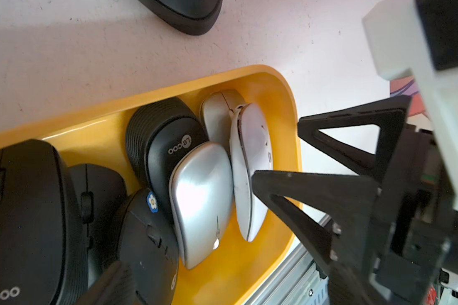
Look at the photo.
The distance separating the white mouse near (251,144) from the fingertips is 135 mm.
